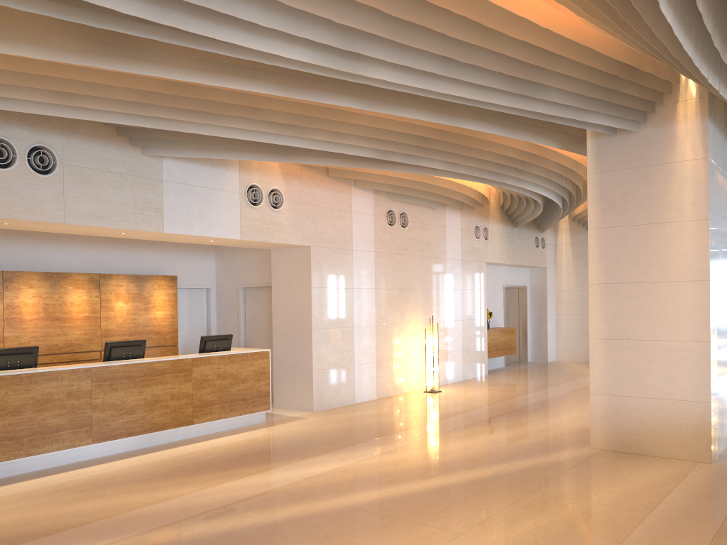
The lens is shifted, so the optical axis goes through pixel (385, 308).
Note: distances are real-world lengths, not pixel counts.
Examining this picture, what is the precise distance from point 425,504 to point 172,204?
4.91 metres

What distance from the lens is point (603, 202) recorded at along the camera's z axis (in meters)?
7.05

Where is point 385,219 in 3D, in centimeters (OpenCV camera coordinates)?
(0, -161, 1136)

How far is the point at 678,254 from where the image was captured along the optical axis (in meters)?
6.60

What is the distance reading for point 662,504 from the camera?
204 inches

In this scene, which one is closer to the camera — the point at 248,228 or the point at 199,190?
the point at 199,190

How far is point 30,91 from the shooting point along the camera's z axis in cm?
571

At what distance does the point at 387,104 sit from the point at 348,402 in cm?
574

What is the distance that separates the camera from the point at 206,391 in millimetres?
8231

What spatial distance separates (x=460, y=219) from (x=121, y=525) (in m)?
10.0

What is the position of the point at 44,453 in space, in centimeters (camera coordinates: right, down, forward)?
(-357, 152, 659)

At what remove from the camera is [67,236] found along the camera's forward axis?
9396 mm

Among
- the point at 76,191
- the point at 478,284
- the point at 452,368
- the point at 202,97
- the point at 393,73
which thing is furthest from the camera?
the point at 478,284

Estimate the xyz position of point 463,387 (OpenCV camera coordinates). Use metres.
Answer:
(1.55, 1.56, 12.40)

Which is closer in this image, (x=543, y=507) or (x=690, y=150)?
(x=543, y=507)

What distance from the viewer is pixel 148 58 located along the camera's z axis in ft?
15.9

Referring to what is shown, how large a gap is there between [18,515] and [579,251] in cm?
1503

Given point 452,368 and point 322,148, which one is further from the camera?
point 452,368

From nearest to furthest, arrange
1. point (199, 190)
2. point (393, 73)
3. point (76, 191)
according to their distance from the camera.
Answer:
point (393, 73)
point (76, 191)
point (199, 190)

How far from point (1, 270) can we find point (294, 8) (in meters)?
6.12

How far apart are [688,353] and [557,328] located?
11226 millimetres

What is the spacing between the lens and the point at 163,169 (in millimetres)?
7741

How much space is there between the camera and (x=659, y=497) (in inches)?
211
